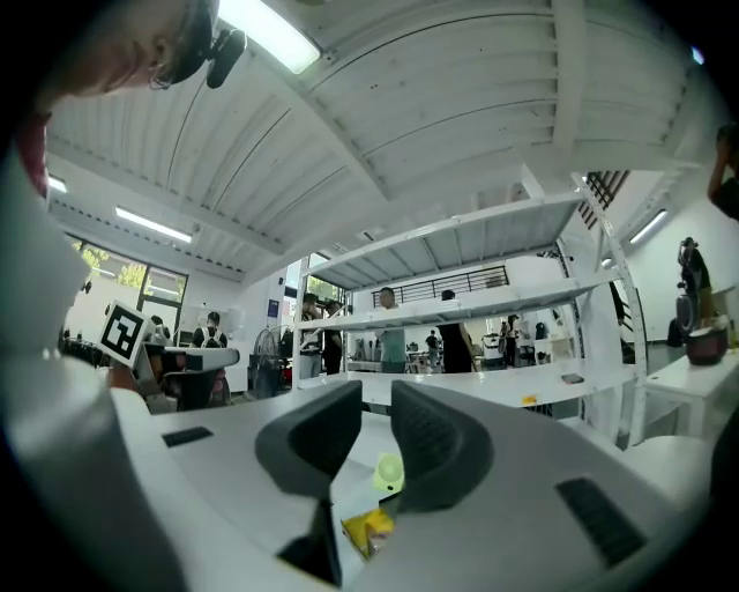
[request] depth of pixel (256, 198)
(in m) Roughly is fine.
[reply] From the lens, pixel (256, 198) is about 1.7 meters away.
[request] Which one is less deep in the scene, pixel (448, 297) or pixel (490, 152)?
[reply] Looking at pixel (448, 297) and pixel (490, 152), what sits nearer the lens is pixel (490, 152).
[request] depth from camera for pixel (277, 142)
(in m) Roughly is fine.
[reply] The distance from the camera to pixel (277, 142) is 1.1 meters.
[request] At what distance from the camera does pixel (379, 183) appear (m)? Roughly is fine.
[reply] In this image, the depth of pixel (379, 183) is roughly 1.6 meters.
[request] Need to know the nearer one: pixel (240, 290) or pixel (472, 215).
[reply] Checking pixel (240, 290) against pixel (472, 215), the one with less depth is pixel (472, 215).
